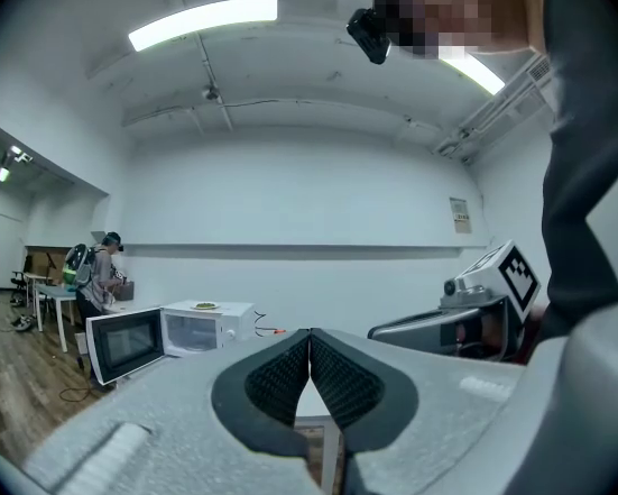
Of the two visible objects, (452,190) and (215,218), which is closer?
(215,218)

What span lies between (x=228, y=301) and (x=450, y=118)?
12.511ft

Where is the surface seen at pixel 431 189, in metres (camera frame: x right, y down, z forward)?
(1.733, -0.833, 2.025)

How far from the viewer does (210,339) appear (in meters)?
0.747

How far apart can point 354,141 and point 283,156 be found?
991mm

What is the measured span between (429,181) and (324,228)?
173.6cm

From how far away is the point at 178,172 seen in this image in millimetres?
1848

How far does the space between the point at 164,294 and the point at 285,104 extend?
280.1cm

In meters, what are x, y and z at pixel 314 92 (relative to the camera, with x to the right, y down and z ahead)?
(0.057, -1.830, 1.590)

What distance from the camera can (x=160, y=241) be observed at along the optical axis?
172.7 cm

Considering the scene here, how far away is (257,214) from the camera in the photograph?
181.0 centimetres

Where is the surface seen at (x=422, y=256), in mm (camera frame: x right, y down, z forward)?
(1477, 118, 1965)

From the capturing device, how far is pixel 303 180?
1892 millimetres

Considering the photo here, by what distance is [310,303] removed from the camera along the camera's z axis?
181.8 centimetres

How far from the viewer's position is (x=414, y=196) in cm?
197.5

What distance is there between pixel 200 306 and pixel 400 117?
278.0cm

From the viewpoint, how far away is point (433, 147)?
6.785 feet

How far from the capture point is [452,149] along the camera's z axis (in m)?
1.978

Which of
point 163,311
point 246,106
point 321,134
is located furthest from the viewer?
point 321,134

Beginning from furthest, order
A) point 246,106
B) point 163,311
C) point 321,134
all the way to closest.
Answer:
point 321,134 → point 246,106 → point 163,311

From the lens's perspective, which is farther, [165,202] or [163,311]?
[165,202]

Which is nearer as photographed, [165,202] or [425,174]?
[165,202]

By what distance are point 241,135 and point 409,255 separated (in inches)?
106.50
